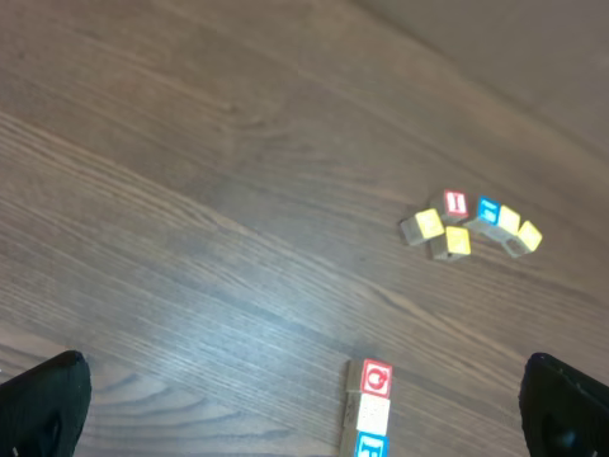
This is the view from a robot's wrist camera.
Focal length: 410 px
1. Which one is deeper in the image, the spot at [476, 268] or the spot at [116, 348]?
The spot at [476, 268] is more distant.
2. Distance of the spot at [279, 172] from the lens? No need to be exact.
0.45 metres, roughly.
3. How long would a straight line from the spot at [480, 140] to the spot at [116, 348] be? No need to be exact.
Best guess: 0.52 metres.
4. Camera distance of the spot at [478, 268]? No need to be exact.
Somewhere near 0.50 metres.
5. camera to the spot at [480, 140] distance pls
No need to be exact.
0.58 metres.
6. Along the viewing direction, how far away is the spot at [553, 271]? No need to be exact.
0.55 metres from the camera.
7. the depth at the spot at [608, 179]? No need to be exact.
Maybe 0.66 metres.
